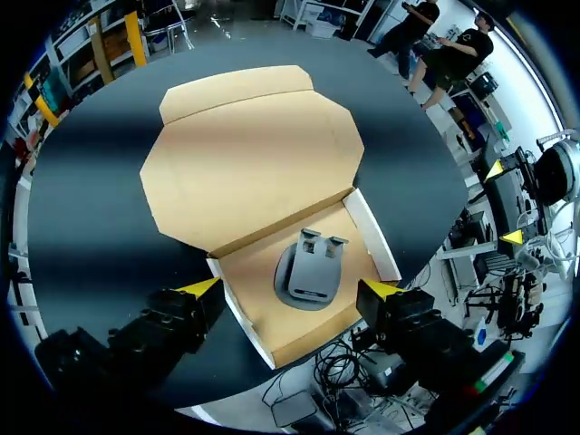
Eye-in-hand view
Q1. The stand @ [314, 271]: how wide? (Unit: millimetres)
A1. 76 mm

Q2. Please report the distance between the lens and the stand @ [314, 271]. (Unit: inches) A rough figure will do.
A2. 8 in

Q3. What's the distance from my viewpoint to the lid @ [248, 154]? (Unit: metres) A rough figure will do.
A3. 0.18 m

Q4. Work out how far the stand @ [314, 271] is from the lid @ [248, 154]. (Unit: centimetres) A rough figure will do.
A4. 15 cm

